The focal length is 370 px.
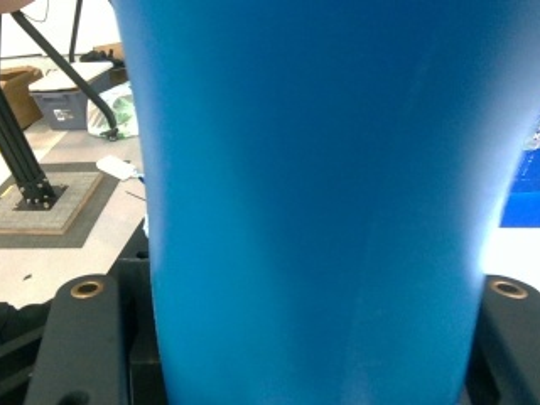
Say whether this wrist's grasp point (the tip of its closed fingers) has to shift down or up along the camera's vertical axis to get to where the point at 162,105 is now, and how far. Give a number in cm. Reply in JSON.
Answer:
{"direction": "up", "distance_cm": 2.1}

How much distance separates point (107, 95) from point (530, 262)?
7.822 feet

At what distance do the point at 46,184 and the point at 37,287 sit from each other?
0.59m

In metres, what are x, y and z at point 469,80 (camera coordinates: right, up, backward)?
(0.022, 0.014, -0.042)

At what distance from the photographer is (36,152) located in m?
2.05

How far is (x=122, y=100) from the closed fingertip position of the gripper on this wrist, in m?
2.35

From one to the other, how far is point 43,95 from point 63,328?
2645mm

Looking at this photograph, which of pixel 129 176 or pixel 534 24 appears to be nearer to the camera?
pixel 534 24

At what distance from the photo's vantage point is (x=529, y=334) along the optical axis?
67 millimetres

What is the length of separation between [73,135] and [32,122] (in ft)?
1.69

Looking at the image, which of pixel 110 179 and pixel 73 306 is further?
pixel 110 179

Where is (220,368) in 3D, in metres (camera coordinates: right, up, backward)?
(-0.008, -0.028, -0.060)

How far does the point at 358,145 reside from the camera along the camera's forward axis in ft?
0.14

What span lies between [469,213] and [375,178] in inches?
0.64

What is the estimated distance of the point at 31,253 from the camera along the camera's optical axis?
1373 millimetres

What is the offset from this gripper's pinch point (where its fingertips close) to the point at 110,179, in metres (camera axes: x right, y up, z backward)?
(-0.804, 0.124, -1.667)

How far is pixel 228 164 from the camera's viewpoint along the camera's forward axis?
4.6cm

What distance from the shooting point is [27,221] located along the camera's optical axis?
1526 millimetres

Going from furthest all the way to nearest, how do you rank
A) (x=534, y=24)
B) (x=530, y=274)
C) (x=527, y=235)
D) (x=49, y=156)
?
(x=49, y=156) > (x=527, y=235) > (x=530, y=274) > (x=534, y=24)

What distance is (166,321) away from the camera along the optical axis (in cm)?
6.5

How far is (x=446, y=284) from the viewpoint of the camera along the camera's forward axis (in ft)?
0.18

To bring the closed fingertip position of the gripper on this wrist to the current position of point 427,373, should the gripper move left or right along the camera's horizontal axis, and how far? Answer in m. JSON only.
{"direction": "right", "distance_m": 0.027}

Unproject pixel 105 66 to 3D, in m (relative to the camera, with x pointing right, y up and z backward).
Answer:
(-1.140, 0.942, -2.436)

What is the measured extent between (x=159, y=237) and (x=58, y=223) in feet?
5.62

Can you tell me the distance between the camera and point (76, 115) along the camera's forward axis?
223.2 cm

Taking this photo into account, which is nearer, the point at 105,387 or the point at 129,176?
the point at 105,387

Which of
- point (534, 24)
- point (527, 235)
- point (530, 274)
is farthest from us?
point (527, 235)
